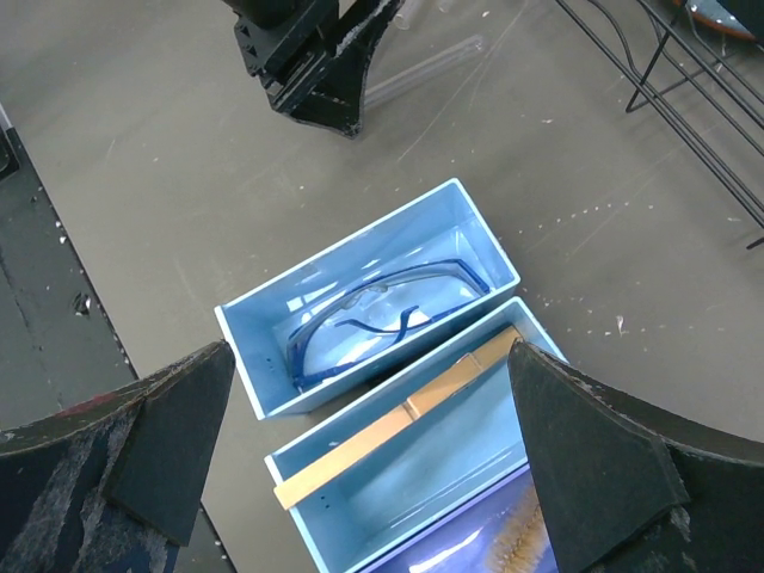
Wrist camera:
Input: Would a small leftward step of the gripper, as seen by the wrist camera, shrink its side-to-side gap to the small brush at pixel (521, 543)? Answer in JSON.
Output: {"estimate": "no"}
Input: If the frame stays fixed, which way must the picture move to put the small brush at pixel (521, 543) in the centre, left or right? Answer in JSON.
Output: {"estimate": "left"}
